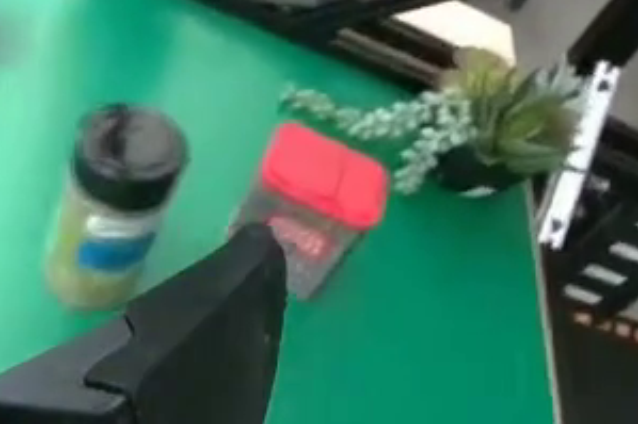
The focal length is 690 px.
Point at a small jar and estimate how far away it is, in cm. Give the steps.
Location: (131, 154)
Edge pixels: (65, 194), (158, 223)
Size in pixels = √((158 - 65)² + (223 - 194)²) = 97 px
True size ≈ 3.9 cm
Distance = focal length · true size / size in pixels = 690 · 3.9 / 97 = 27.7 cm
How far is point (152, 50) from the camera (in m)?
0.473
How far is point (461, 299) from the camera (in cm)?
45.7
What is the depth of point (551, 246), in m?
0.540
